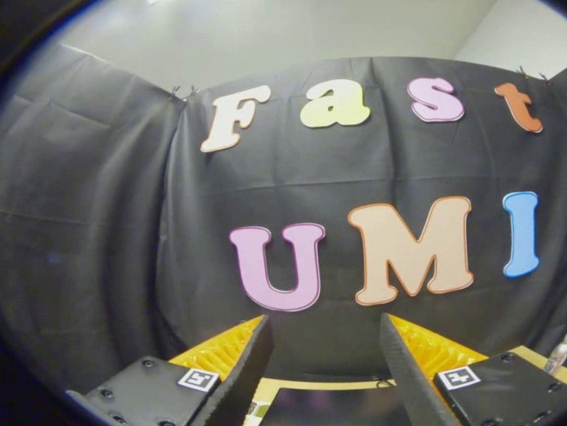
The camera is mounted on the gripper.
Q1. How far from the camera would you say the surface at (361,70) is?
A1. 711 mm.

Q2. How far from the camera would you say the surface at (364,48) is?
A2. 730 mm.

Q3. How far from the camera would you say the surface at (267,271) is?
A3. 697 mm.

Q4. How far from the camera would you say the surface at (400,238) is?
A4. 583 mm.

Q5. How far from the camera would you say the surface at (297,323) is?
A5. 643 mm.

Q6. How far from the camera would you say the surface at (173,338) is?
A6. 756 mm.

